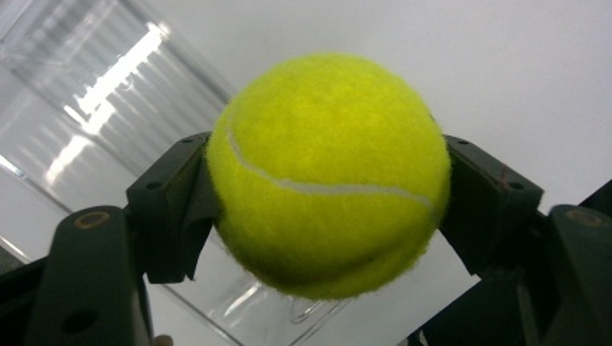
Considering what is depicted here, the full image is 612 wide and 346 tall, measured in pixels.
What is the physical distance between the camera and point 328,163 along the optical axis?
6.2 centimetres

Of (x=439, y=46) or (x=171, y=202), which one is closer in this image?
(x=171, y=202)

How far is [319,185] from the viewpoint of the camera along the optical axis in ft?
0.203

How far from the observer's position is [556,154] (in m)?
0.239

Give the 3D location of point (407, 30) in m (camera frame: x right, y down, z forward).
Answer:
(0.069, -0.097, 0.212)

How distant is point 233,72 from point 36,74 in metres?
0.128

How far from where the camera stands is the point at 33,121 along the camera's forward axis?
8.34 inches

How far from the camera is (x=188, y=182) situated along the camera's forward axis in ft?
0.264

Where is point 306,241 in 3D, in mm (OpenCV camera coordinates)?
(0, 14, 65)

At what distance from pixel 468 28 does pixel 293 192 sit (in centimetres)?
21.6

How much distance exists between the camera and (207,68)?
0.211 metres

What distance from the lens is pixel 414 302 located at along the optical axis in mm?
261

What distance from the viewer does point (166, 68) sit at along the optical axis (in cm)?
20.9

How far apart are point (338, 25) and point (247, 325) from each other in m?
0.240

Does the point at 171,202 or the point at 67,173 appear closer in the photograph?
the point at 171,202

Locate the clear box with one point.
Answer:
(78, 117)

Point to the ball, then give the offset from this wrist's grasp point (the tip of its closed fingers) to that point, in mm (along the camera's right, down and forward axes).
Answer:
(328,173), offset (0, 5, -46)

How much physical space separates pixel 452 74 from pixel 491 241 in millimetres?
177

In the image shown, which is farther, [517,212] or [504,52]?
[504,52]
